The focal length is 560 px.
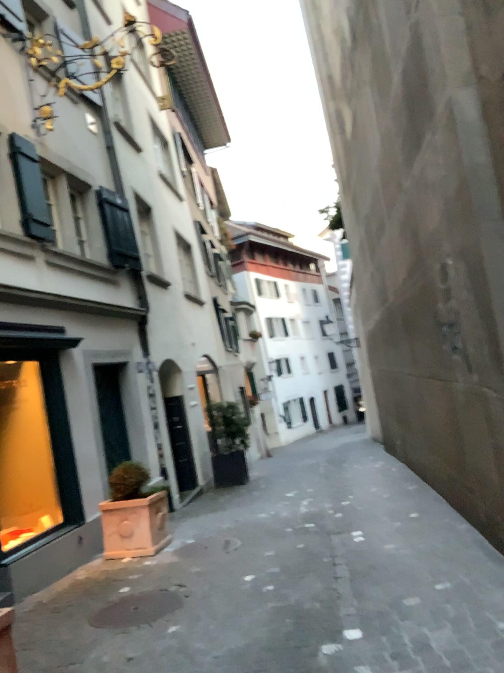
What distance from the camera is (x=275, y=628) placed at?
330cm

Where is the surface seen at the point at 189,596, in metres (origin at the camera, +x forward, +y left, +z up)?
(4.11, 0.45, -1.95)

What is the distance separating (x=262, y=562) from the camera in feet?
15.2

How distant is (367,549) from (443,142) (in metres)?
3.12

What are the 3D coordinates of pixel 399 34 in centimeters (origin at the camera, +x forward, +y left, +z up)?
(424, -112, 222)

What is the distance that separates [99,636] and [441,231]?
3.46 metres

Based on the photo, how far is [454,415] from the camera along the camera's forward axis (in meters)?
4.53

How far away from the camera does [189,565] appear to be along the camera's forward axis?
495cm

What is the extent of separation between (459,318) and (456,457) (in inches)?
55.0

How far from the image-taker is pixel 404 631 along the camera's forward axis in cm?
298

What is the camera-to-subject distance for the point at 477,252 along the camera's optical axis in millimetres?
3117

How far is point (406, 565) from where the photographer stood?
13.1ft

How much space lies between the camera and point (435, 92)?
339 cm

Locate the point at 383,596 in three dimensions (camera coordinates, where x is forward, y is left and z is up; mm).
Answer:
(3500, -823, -1660)

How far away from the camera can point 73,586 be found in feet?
16.0
